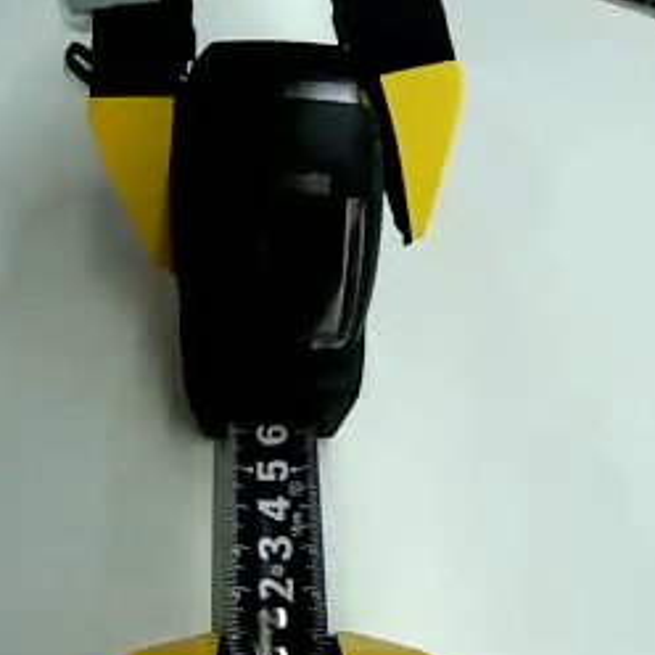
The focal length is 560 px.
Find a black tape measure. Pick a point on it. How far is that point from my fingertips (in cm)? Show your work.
Where the fingertips would meet: pixel (302, 631), depth ≈ 12.5 cm
Black tape measure: pixel (270, 582), depth ≈ 12.4 cm
Forward = object depth - fingertip depth = 12.4 - 12.5 = -0.1 cm
Right of the fingertips ≈ -0.8 cm
Down from the fingertips ≈ -1.4 cm
Total distance = √(forward² + right² + down²) = √((-0.1)² + (-0.8)² + (-1.4)²) = 1.6 cm
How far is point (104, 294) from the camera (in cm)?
18.1
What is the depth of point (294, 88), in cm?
10.6
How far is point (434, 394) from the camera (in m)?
0.170
